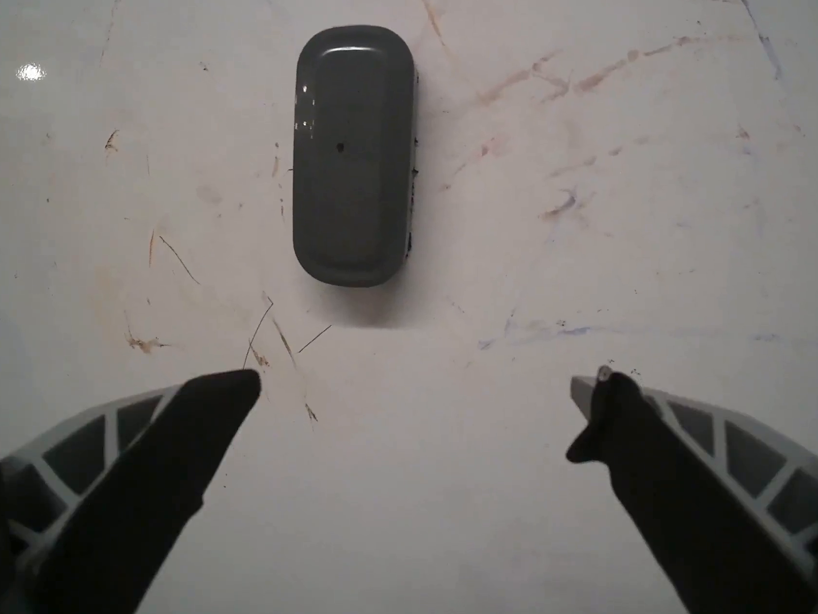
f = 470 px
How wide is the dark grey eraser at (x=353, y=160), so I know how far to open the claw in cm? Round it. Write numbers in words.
six centimetres
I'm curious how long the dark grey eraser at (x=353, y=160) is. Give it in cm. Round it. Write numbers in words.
thirteen centimetres
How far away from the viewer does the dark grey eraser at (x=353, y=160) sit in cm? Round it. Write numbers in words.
twenty-two centimetres
